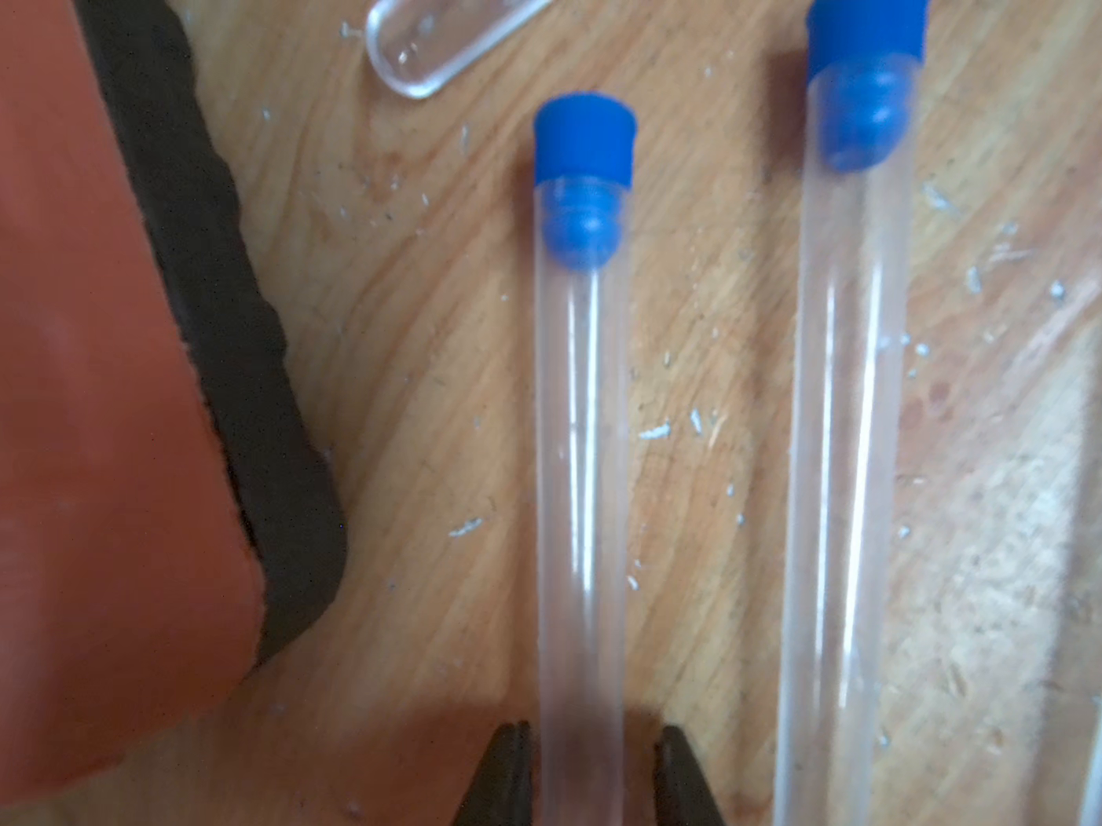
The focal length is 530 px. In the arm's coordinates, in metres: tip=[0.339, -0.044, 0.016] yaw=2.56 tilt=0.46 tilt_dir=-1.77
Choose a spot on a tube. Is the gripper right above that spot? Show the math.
Tube: pixel (426, 37)
Spot straight below the gripper: (600, 754)
Error right in the image ≈ -0.031 m
Error up in the image ≈ 0.122 m
Image right, in the arm's axes = (cos(yaw), sin(yaw)) = (cos(2.56), sin(2.56)) = (-0.836, 0.549)
Image up, in the arm's axes = (-sin(yaw), cos(yaw)) = (-0.549, -0.836)
Move = error right × image right + error up × image up = -0.031 × (-0.836, 0.549) + 0.122 × (-0.549, -0.836) = (-0.041, -0.119) m
Goal = tip + move = (0.339, -0.044) + (-0.041, -0.119) = (0.298, -0.163) m
Length of the move = √((-0.041)² + (-0.119)²) = 0.126 m
Lined up (within 0.02 m)? 0.126 ≥ 0.02, so no
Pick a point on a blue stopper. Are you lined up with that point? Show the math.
Blue stopper: pixel (583, 126)
Spot straight below the gripper: (600, 754)
Error right in the image ≈ 0.001 m
Error up in the image ≈ 0.097 m
Image right, in the arm's axes = (cos(yaw), sin(yaw)) = (cos(2.56), sin(2.56)) = (-0.836, 0.549)
Image up, in the arm's axes = (-sin(yaw), cos(yaw)) = (-0.549, -0.836)
Move = error right × image right + error up × image up = 0.001 × (-0.836, 0.549) + 0.097 × (-0.549, -0.836) = (-0.054, -0.081) m
Goal = tip + move = (0.339, -0.044) + (-0.054, -0.081) = (0.285, -0.125) m
Length of the move = √((-0.054)² + (-0.081)²) = 0.097 m
Lined up (within 0.02 m)? 0.097 ≥ 0.02, so no
